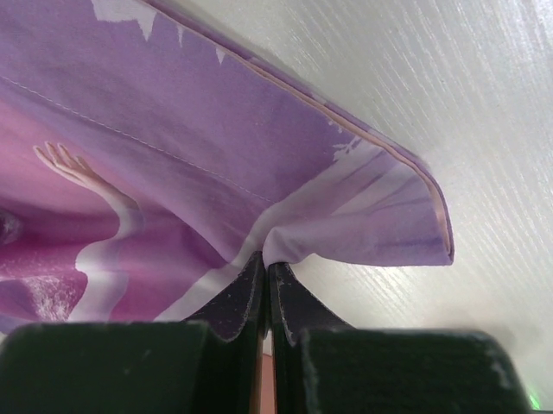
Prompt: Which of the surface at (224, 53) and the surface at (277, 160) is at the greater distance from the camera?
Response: The surface at (277, 160).

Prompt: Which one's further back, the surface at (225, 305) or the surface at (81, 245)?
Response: The surface at (81, 245).

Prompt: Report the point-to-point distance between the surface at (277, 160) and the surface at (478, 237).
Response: 8 cm.

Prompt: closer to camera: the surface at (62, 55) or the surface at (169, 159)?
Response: The surface at (62, 55).

